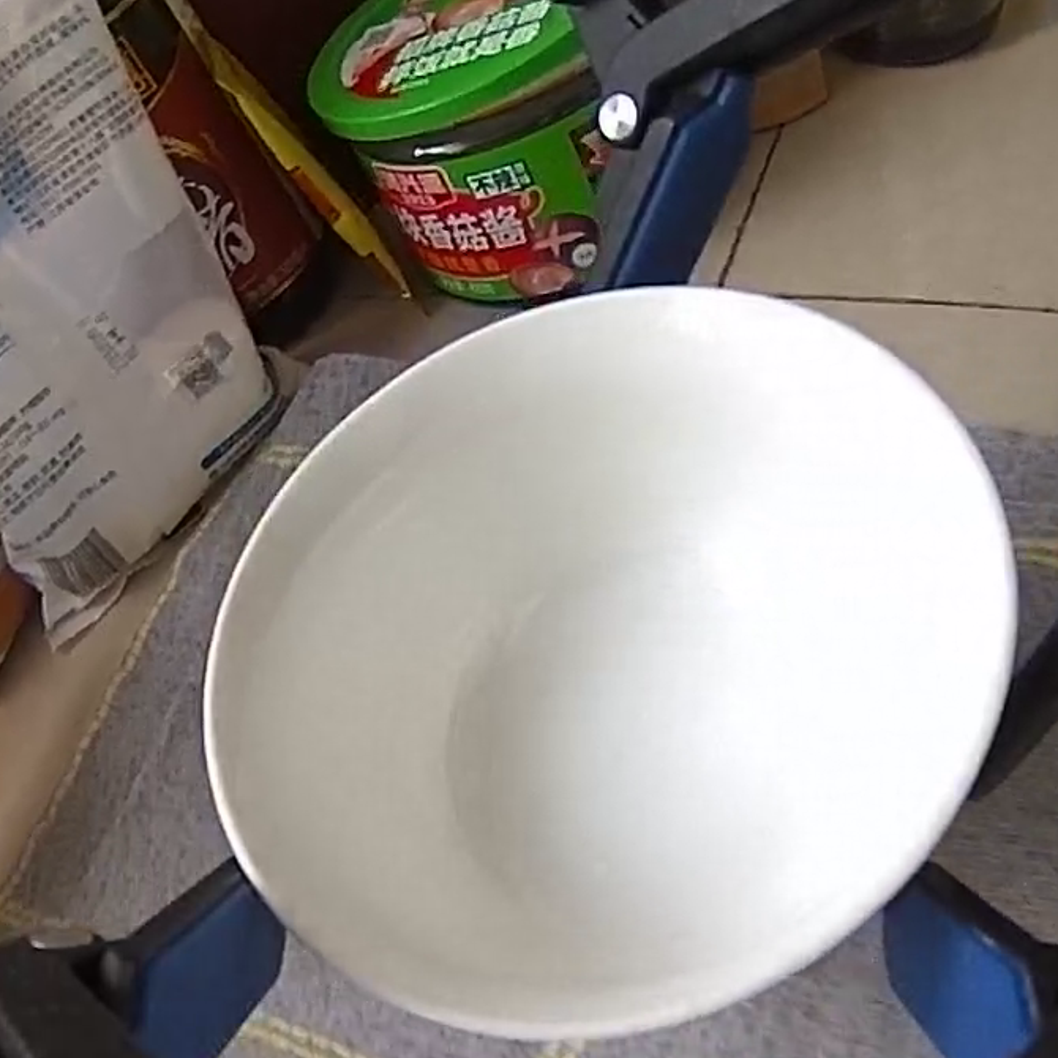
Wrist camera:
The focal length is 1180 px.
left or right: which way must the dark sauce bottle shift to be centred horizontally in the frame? Right.
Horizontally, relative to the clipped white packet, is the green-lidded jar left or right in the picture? Right.
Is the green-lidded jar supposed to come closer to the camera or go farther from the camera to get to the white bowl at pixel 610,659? Closer.
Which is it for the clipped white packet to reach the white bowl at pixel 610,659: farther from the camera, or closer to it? Closer.
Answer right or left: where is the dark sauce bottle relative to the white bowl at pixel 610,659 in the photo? Left.
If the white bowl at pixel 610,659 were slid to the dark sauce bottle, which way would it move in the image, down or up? Up.
